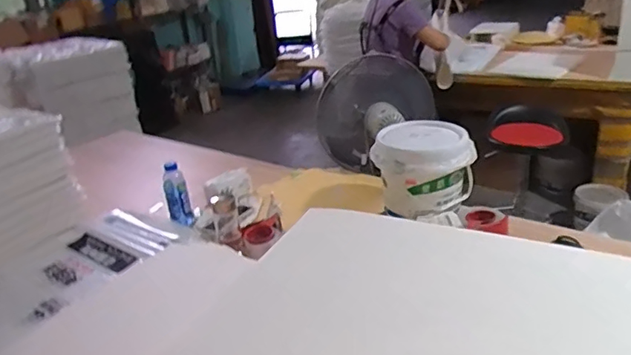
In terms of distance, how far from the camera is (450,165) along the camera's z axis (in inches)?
53.17

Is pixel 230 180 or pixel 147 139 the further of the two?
pixel 147 139

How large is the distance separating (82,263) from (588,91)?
2.38 metres

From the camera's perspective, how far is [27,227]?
151.5 centimetres

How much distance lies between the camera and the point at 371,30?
270.1 cm

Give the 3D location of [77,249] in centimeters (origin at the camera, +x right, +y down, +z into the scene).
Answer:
(-69.0, 21.0, 147.4)

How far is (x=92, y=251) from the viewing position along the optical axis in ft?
4.80

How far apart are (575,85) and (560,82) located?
0.07 meters

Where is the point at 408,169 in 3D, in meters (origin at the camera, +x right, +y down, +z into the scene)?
(0.246, -0.021, 1.362)

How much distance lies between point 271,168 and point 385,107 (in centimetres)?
50.7

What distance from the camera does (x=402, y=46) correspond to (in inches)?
103.11

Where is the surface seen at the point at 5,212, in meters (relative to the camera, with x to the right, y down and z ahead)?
(-0.893, 0.099, 1.461)

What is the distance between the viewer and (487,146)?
2.47 m

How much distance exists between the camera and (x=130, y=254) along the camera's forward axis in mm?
1456

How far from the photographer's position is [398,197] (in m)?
1.45

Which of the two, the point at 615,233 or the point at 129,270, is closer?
the point at 129,270

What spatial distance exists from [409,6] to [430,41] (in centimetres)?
21.2

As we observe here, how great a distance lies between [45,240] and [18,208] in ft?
0.42

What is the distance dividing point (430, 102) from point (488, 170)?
0.53m

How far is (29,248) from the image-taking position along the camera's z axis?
152.8cm

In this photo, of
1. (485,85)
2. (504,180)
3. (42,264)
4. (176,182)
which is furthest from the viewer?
(485,85)

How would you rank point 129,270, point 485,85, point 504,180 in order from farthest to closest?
point 485,85, point 504,180, point 129,270
